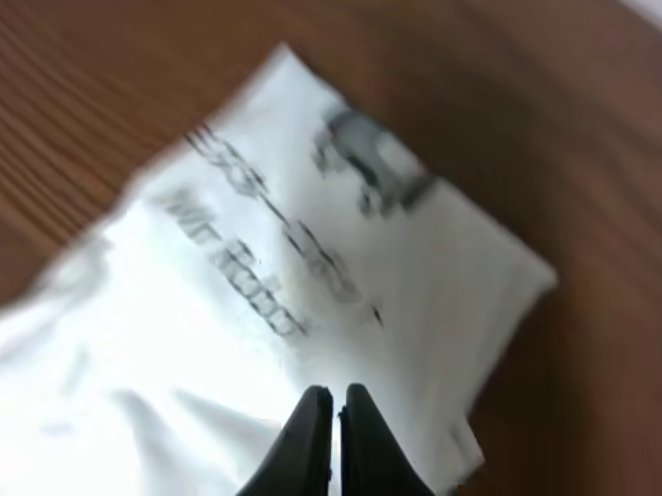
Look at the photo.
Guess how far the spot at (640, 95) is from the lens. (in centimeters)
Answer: That's 28.5 centimeters.
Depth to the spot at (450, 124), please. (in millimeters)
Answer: Maybe 256 millimeters.
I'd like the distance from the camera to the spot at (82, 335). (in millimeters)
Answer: About 194 millimeters.
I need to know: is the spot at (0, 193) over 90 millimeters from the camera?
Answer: yep
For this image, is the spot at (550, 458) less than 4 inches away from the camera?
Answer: nope
